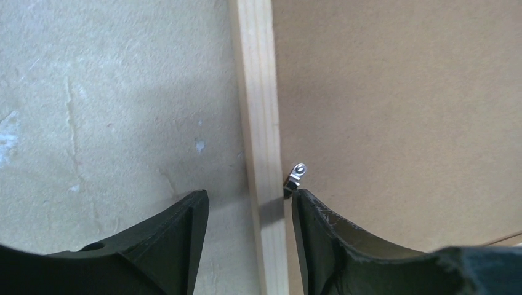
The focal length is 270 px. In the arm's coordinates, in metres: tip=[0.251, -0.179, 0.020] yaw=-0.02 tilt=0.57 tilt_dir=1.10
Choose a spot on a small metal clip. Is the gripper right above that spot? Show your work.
Small metal clip: at (290, 184)
Spot straight below the gripper: (251, 194)
Error right in the image: about 0.025 m
Error up in the image: about 0.001 m
Image right, in the arm's axes = (cos(yaw), sin(yaw)) = (cos(-0.02), sin(-0.02)) = (1.000, -0.020)
Image up, in the arm's axes = (-sin(yaw), cos(yaw)) = (0.020, 1.000)
Move = error right * image right + error up * image up = 0.025 * (1.000, -0.020) + 0.001 * (0.020, 1.000) = (0.025, 0.001) m
New position = tip + move = (0.251, -0.179) + (0.025, 0.001) = (0.276, -0.178) m
Distance to move = sqrt(0.025^2 + 0.001^2) = 0.025 m
Lined up (within 0.02 m)? 0.025 >= 0.02, so no
